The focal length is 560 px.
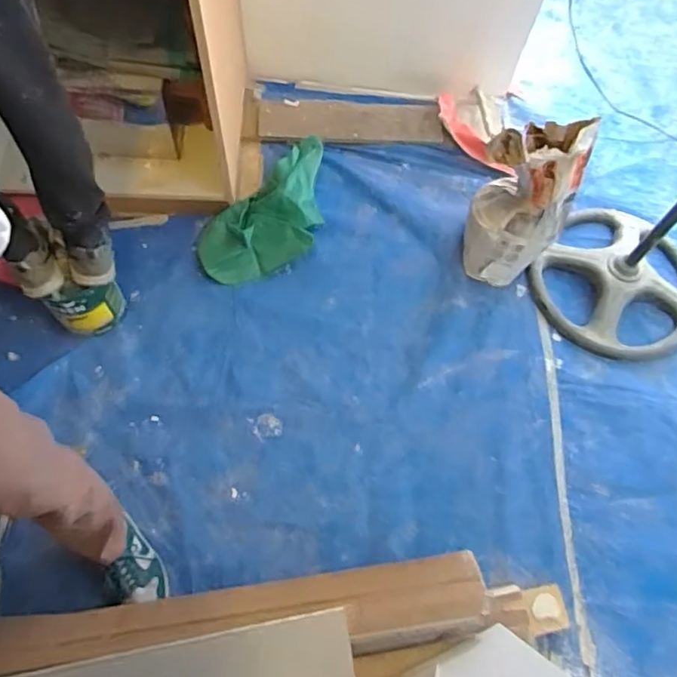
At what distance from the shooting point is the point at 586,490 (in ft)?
4.364

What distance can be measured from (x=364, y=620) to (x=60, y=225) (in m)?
0.946

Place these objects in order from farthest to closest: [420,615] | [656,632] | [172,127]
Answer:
[172,127], [656,632], [420,615]

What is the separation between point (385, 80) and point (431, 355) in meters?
0.977

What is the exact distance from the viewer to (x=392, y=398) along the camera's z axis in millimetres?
1435

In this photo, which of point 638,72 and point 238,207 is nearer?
point 238,207

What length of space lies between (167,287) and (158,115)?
1.704ft

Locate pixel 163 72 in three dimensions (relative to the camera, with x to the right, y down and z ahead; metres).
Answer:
(-0.420, -0.638, 1.343)

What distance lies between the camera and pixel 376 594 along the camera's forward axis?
1024mm

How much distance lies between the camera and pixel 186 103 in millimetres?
1548

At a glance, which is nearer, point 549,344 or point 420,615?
point 420,615

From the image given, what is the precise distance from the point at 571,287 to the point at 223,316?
0.958m

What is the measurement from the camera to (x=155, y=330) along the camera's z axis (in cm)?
147.8

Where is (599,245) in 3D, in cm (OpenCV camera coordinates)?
(75.5, -26.8, 161.8)

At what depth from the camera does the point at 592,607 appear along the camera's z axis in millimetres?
1227

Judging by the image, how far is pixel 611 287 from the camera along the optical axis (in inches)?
59.02

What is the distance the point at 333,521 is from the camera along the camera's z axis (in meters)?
1.286

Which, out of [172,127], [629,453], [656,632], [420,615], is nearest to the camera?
[420,615]

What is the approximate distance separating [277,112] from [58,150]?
2.994ft

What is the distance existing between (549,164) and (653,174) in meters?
0.734

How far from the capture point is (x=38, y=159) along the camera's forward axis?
1007mm

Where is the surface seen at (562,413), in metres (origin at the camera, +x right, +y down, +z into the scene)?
(0.564, 0.190, 1.410)

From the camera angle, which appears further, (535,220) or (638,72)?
(638,72)
